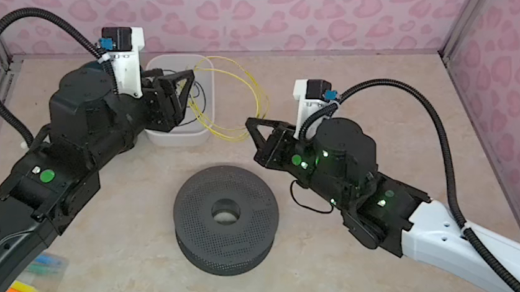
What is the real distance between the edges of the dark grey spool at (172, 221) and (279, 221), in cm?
20.1
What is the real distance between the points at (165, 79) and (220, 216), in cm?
43.5
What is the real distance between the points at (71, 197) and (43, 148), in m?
0.079
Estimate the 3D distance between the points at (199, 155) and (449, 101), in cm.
63.6
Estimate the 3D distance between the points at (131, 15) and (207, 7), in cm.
19.3
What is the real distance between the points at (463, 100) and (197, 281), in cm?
82.1
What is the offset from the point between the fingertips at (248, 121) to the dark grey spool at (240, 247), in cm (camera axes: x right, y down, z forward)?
-0.7, 23.0, 7.7
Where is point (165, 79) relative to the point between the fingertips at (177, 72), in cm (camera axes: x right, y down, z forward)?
-1.0, 1.3, -8.9
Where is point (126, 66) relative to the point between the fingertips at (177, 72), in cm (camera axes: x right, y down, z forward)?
-6.0, -0.4, -9.1
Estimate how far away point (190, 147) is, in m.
1.050
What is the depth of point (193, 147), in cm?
104.9
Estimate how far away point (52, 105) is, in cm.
48.6
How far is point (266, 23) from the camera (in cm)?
120.3
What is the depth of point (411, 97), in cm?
66.3
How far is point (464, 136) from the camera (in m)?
1.064
